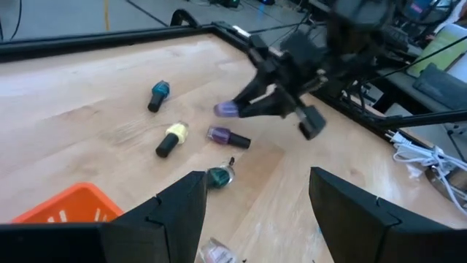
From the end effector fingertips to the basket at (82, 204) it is 5.2 inches.
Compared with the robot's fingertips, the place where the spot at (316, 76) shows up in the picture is higher.
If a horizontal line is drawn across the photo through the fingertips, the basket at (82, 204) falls below it.
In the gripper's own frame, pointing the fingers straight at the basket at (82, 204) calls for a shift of 4.6 inches to the left and 1.9 inches down.
